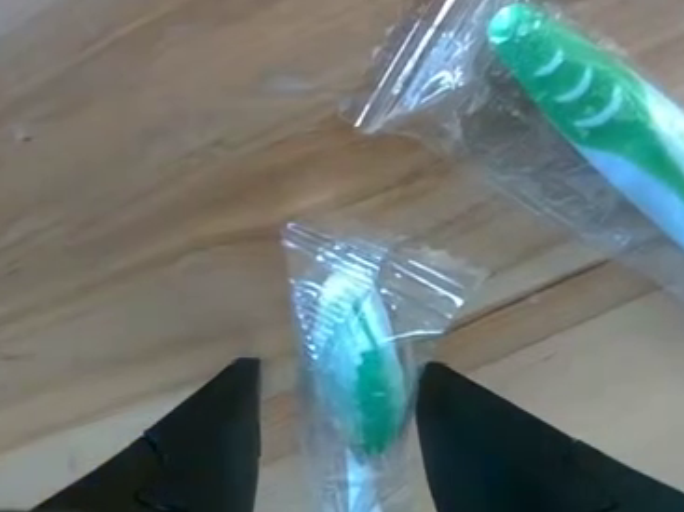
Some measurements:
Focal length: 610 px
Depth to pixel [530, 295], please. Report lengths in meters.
approximately 0.103 meters
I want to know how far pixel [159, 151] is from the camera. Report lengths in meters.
approximately 0.076 meters
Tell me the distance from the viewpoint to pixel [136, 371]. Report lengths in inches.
approximately 3.5 inches
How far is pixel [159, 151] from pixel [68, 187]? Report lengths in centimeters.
approximately 1.3 centimeters
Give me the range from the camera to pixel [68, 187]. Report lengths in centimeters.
approximately 7.4 centimeters
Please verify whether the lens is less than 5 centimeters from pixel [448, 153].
no
